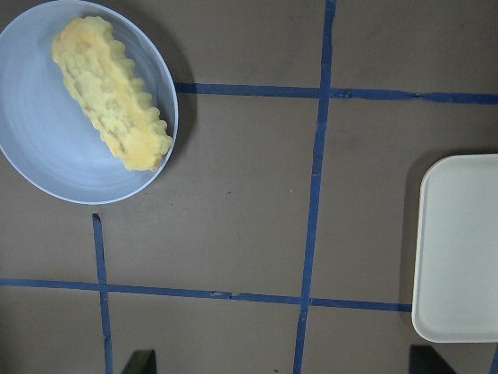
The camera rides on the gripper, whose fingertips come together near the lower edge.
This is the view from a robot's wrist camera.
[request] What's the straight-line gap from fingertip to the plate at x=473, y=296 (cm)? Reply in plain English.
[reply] The gap between the jaw tips and the plate at x=473, y=296 is about 39.7 centimetres.
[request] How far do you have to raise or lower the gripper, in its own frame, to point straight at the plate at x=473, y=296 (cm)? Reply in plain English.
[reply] For the arm to point straight at the plate at x=473, y=296, its up/down shift in gripper coordinates is 7.8 centimetres down.
